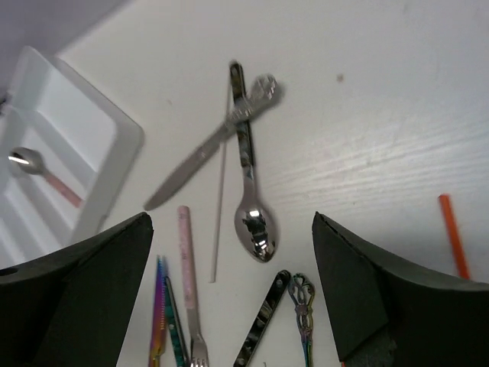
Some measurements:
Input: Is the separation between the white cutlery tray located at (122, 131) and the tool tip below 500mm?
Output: yes
